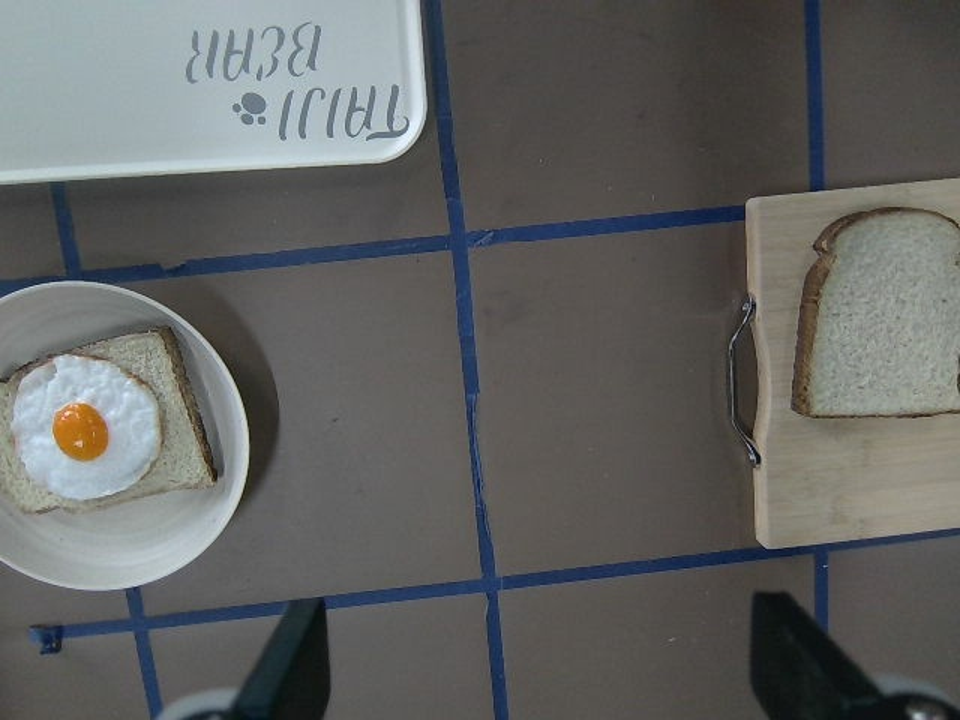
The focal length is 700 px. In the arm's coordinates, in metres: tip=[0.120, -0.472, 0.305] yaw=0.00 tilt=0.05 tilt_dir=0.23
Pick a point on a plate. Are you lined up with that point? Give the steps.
Plate: at (131, 543)
Spot straight below the gripper: (480, 401)
Error right in the picture ≈ -0.234 m
Error up in the picture ≈ -0.089 m
Picture right, in the arm's axes = (cos(yaw), sin(yaw)) = (cos(0.00), sin(0.00)) = (1.000, 0.000)
Picture up, in the arm's axes = (-sin(yaw), cos(yaw)) = (0.000, 1.000)
Move = error right · picture right + error up · picture up = -0.234 · (1.000, 0.000) + (-0.089) · (0.000, 1.000) = (-0.234, -0.089) m
Goal = tip + move = (0.120, -0.472) + (-0.234, -0.089) = (-0.114, -0.561) m
Distance to move = √((-0.234)² + (-0.089)²) = 0.250 m
Lined up (within 0.02 m)? 0.250 ≥ 0.02, so no
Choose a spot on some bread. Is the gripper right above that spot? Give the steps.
Bread: at (878, 330)
Spot straight below the gripper: (480, 401)
Error right in the picture ≈ 0.254 m
Error up in the picture ≈ 0.043 m
Picture right, in the arm's axes = (cos(yaw), sin(yaw)) = (cos(0.00), sin(0.00)) = (1.000, 0.000)
Picture up, in the arm's axes = (-sin(yaw), cos(yaw)) = (0.000, 1.000)
Move = error right · picture right + error up · picture up = 0.254 · (1.000, 0.000) + 0.043 · (0.000, 1.000) = (0.254, 0.043) m
Goal = tip + move = (0.120, -0.472) + (0.254, 0.043) = (0.374, -0.429) m
Distance to move = √(0.254² + 0.043²) = 0.258 m
Lined up (within 0.02 m)? 0.258 ≥ 0.02, so no
